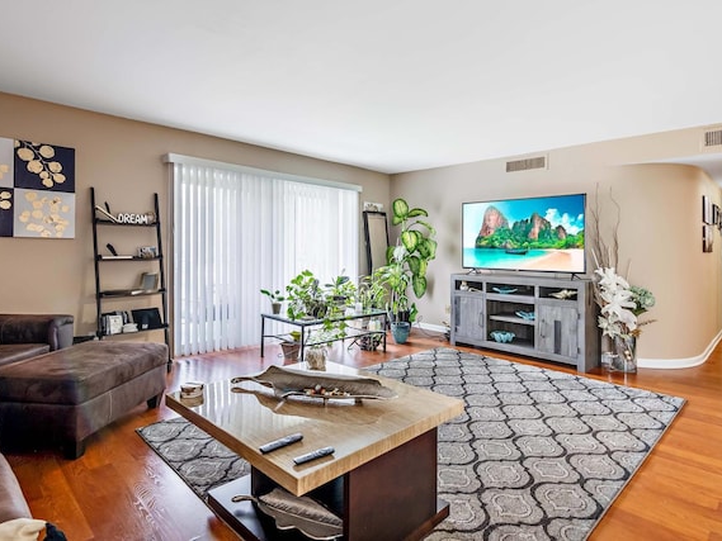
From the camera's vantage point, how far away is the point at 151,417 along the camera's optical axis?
10.2ft

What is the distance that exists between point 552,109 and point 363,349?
320 cm

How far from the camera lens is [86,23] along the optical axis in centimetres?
243

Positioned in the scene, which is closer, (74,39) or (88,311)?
(74,39)

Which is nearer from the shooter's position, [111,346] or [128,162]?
[111,346]

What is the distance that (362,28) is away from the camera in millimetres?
2398

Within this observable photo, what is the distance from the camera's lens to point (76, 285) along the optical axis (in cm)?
402

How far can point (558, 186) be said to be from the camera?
4.94 metres

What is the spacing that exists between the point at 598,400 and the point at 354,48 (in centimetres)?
312

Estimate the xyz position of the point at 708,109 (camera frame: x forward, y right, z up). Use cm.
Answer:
(350, 290, 134)

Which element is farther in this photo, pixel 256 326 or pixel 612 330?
pixel 256 326

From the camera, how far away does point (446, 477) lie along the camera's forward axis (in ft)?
7.38

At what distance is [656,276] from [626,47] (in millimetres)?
2750

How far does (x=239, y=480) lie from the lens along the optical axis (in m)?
2.14

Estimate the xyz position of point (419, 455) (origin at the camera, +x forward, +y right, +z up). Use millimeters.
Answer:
(1818, 248, -779)

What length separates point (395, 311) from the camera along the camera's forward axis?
5837 millimetres

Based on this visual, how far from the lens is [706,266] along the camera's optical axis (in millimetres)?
4819

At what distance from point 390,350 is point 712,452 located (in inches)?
125

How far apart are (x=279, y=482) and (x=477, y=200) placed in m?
4.94

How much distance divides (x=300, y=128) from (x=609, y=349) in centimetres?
394

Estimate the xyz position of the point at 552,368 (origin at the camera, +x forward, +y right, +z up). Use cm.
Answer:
(433, 195, -99)

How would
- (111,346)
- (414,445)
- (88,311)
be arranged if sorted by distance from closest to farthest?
1. (414,445)
2. (111,346)
3. (88,311)

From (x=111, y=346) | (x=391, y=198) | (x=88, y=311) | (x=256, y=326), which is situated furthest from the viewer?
(x=391, y=198)
